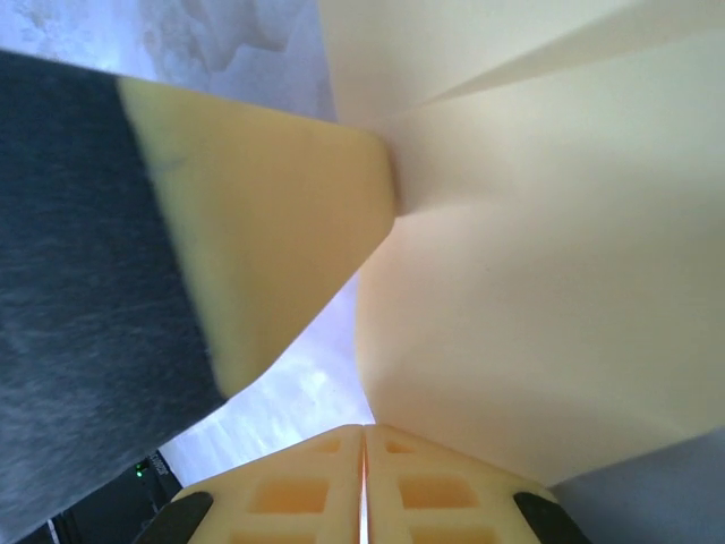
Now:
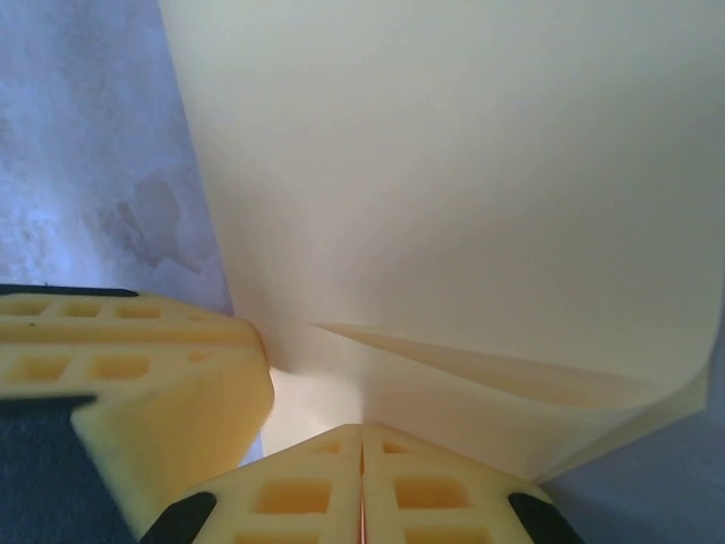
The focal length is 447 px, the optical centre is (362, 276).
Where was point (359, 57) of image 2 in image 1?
out of view
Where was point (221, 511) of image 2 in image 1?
on the gripper
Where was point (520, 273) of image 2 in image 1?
out of view
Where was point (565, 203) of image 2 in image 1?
out of view
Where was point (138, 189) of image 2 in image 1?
out of view
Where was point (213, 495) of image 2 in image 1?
on the gripper
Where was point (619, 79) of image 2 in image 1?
out of view
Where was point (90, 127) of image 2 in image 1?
out of view
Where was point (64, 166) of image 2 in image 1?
out of view
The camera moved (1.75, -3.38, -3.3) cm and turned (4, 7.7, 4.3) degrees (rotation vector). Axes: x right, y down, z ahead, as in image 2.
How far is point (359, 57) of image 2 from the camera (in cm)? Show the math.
In image 1: out of view, so can't triangulate
Depth by eye: about 6.8 cm
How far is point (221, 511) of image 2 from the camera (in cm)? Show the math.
In image 1: it moves with the camera, so can't triangulate
Depth by eye: about 5.9 cm
